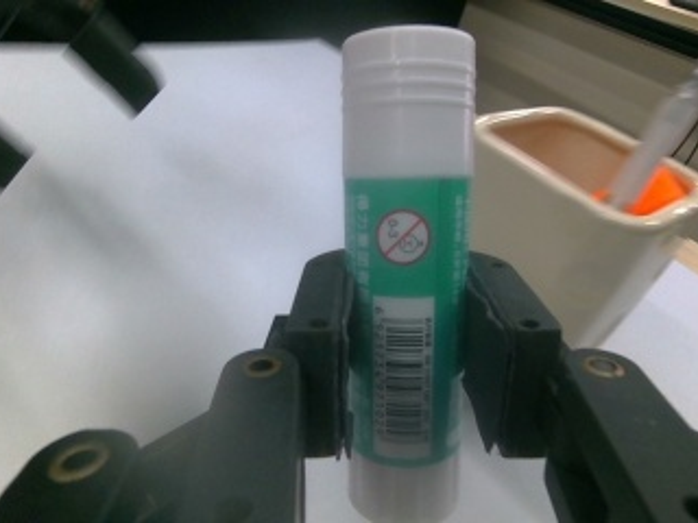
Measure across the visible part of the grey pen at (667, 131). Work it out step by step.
Actual size: about 1.2 cm
Edge pixels: (651, 121), (680, 140)
Size in pixels = sqrt((680 - 651)^2 + (140 - 121)^2) = 35 px
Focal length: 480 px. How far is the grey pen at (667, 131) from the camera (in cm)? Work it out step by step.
Depth = focal length * actual size / size in pixels = 480 * 1.2 / 35 = 16.5 cm
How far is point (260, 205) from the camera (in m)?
0.295
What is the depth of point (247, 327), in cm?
22.1
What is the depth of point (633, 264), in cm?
15.7
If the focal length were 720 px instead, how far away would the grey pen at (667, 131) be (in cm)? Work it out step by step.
Depth = focal length * actual size / size in pixels = 720 * 1.2 / 35 = 24.7 cm
